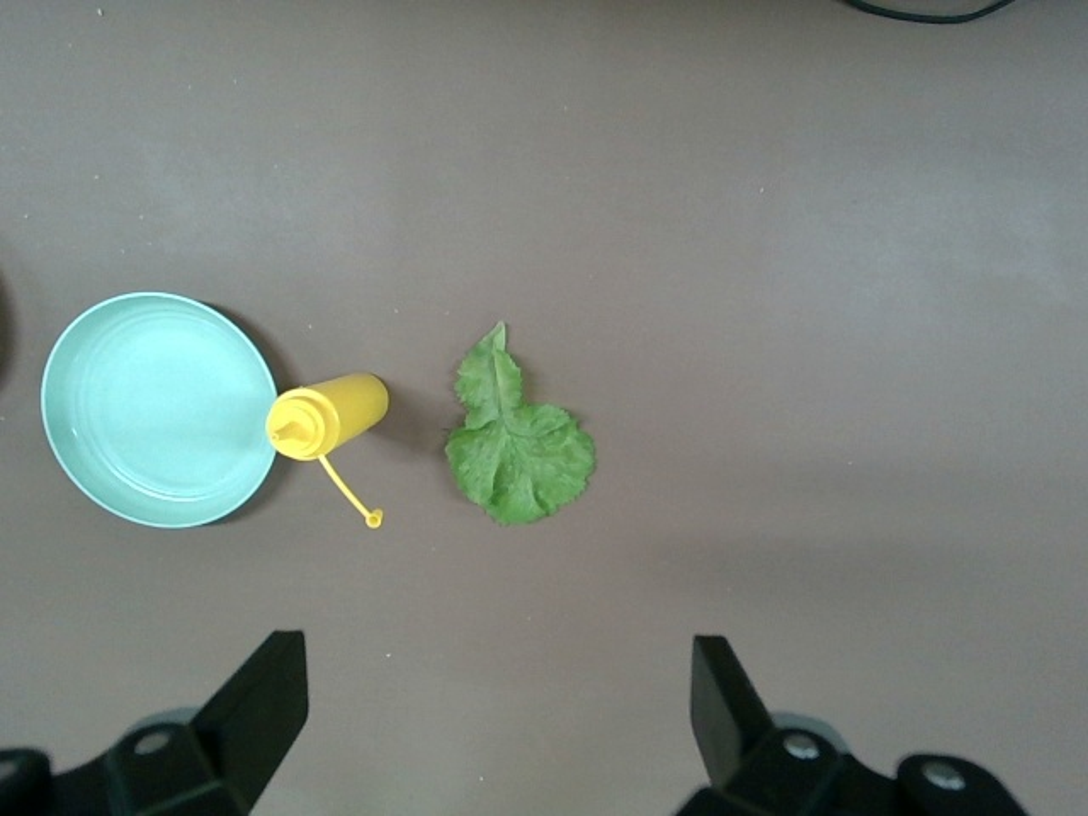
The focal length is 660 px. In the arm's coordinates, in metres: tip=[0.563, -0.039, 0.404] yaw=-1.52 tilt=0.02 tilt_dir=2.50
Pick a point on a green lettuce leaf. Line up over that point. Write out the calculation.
Green lettuce leaf: at (522, 459)
Going straight down, the gripper lands at: (536, 421)
Error right in the image ≈ -0.012 m
Error up in the image ≈ -0.034 m
Image right, in the arm's axes = (cos(yaw), sin(yaw)) = (cos(-1.52), sin(-1.52)) = (0.051, -0.999)
Image up, in the arm's axes = (-sin(yaw), cos(yaw)) = (0.999, 0.051)
Move = error right · image right + error up · image up = -0.012 · (0.051, -0.999) + (-0.034) · (0.999, 0.051) = (-0.035, 0.010) m
Goal = tip + move = (0.563, -0.039) + (-0.035, 0.010) = (0.528, -0.029) m
Length of the move = √((-0.035)² + 0.010²) = 0.036 m
Lined up to begin with (within 0.02 m)? 0.036 ≥ 0.02, so no
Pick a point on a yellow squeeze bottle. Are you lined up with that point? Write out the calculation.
Yellow squeeze bottle: at (311, 420)
Going straight down, the gripper lands at: (536, 421)
Error right in the image ≈ -0.139 m
Error up in the image ≈ 0.021 m
Image right, in the arm's axes = (cos(yaw), sin(yaw)) = (cos(-1.52), sin(-1.52)) = (0.051, -0.999)
Image up, in the arm's axes = (-sin(yaw), cos(yaw)) = (0.999, 0.051)
Move = error right · image right + error up · image up = -0.139 · (0.051, -0.999) + 0.021 · (0.999, 0.051) = (0.014, 0.140) m
Goal = tip + move = (0.563, -0.039) + (0.014, 0.140) = (0.577, 0.101) m
Length of the move = √(0.014² + 0.140²) = 0.141 m
Lined up (within 0.02 m)? 0.141 ≥ 0.02, so no
